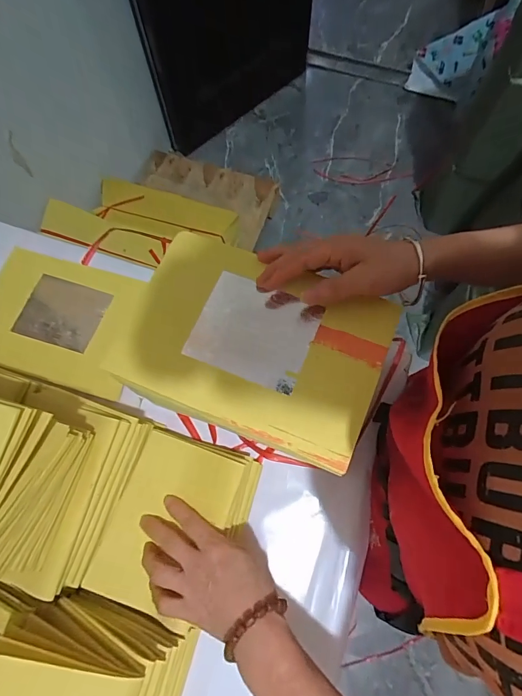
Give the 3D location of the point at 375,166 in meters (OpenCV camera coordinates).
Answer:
(0.517, -0.822, 1.719)

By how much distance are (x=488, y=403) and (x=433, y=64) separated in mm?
2163

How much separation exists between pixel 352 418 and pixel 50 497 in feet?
0.839

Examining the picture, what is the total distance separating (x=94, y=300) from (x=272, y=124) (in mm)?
1651

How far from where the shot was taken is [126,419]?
0.386 meters

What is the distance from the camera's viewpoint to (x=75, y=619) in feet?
1.087

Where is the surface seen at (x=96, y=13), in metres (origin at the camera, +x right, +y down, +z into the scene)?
(-0.552, -1.123, 1.277)

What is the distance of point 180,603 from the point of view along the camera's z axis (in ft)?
1.090

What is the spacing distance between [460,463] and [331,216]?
5.241ft

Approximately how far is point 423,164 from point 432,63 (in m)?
0.516

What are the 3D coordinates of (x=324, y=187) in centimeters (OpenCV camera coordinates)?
(28.3, -71.2, 168.2)

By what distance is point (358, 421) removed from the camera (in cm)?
31.1

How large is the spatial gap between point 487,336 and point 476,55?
2.034 metres

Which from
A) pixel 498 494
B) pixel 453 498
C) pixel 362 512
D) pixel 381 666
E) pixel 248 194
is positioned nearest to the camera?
pixel 498 494

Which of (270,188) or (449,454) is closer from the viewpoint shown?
(449,454)

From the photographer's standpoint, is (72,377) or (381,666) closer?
(72,377)

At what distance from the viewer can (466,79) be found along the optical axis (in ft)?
5.605

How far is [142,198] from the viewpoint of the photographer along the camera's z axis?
1312mm

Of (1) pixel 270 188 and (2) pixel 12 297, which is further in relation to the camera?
(1) pixel 270 188

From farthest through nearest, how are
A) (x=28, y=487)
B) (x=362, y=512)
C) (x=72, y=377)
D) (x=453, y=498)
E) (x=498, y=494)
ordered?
1. (x=72, y=377)
2. (x=362, y=512)
3. (x=28, y=487)
4. (x=453, y=498)
5. (x=498, y=494)

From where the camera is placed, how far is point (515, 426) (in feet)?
0.610

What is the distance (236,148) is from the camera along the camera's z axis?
1781 mm

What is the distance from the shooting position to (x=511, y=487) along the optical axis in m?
0.176
